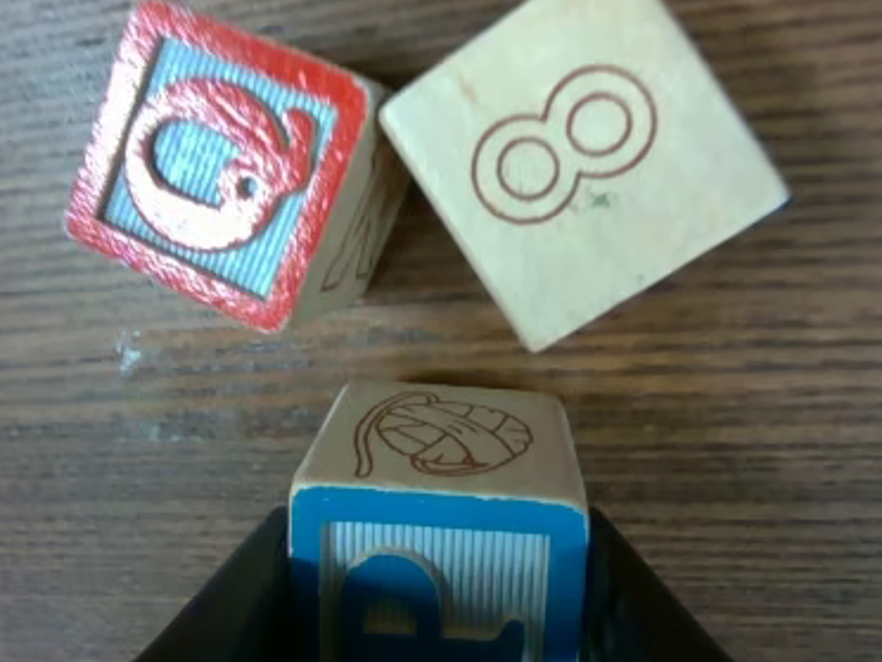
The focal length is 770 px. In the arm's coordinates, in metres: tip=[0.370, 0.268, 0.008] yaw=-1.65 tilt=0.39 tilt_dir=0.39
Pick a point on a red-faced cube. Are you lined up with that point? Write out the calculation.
Red-faced cube: at (240, 183)
Going straight down, the gripper lands at: (434, 544)
Error right in the picture ≈ -0.020 m
Error up in the picture ≈ 0.045 m
Picture right, in the arm's axes = (cos(yaw), sin(yaw)) = (cos(-1.65), sin(-1.65)) = (-0.079, -0.997)
Picture up, in the arm's axes = (-sin(yaw), cos(yaw)) = (0.997, -0.079)
Move = error right × picture right + error up × picture up = -0.020 × (-0.079, -0.997) + 0.045 × (0.997, -0.079) = (0.046, 0.016) m
Goal = tip + move = (0.370, 0.268) + (0.046, 0.016) = (0.416, 0.284) m
Distance to move = √(0.046² + 0.016²) = 0.049 m
Lined up (within 0.02 m)? 0.049 ≥ 0.02, so no
